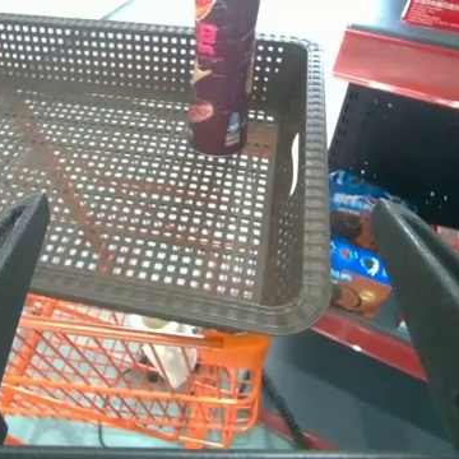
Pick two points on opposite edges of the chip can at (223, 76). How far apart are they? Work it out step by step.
Physical size ~ 4.8 cm
Endpoints: (193, 75), (248, 78)
Size in the image = sqrt((248 - 193)**2 + (78 - 75)**2) = 55 px
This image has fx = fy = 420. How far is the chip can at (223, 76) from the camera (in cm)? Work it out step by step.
Depth = focal length * physical size / size in the image = 420 * 4.8 / 55 = 36.7 cm
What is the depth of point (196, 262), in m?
0.35
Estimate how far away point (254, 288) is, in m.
0.33
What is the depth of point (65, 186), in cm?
40.7
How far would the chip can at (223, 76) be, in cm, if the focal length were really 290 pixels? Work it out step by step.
Depth = focal length * physical size / size in the image = 290 * 4.8 / 55 = 25.3 cm
